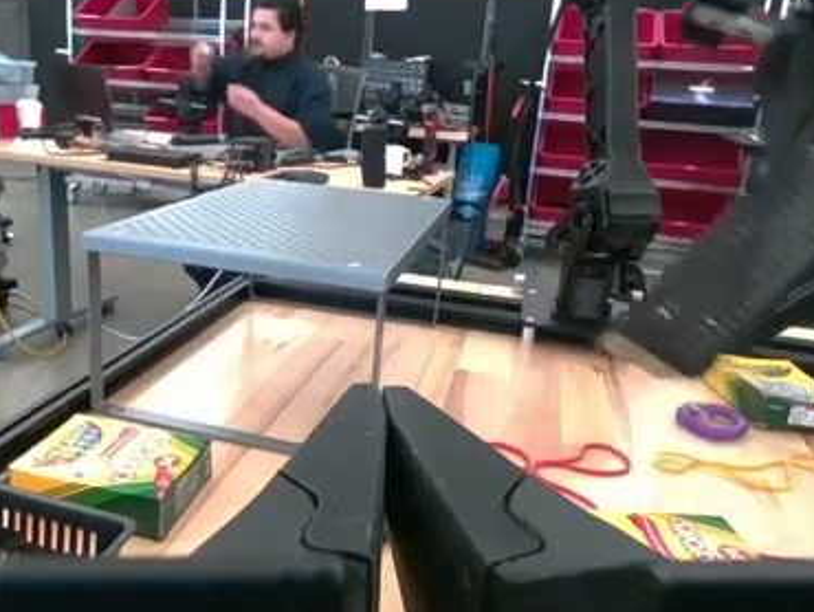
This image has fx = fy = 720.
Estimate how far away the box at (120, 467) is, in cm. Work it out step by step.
True size: about 10.1 cm
Opposite edges: (44, 438), (194, 496)
Size in the image = sqrt((194 - 44)^2 + (496 - 438)^2) = 161 px
Depth = focal length * true size / size in the image = 720 * 10.1 / 161 = 45.2 cm
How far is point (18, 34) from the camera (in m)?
4.71
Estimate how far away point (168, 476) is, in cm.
40.6
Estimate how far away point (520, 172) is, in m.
3.59
